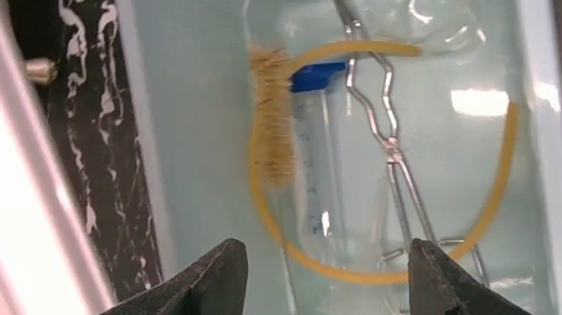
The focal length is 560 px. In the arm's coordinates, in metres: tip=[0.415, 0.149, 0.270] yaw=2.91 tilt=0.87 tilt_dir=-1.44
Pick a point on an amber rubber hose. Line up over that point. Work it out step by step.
Amber rubber hose: pixel (342, 48)
Going straight down, the gripper lands at: (481, 184)
Error right in the picture ~ -0.098 m
Error up in the picture ~ 0.097 m
Picture right, in the arm's axes = (cos(yaw), sin(yaw)) = (cos(2.91), sin(2.91)) = (-0.973, 0.230)
Picture up, in the arm's axes = (-sin(yaw), cos(yaw)) = (-0.230, -0.973)
Move = error right * picture right + error up * picture up = -0.098 * (-0.973, 0.230) + 0.097 * (-0.230, -0.973) = (0.073, -0.117) m
Goal = tip + move = (0.415, 0.149) + (0.073, -0.117) = (0.488, 0.032) m
Distance to move = sqrt(0.073**2 + (-0.117)**2) = 0.138 m
Lined up to begin with (within 0.02 m)? 0.138 >= 0.02, so no
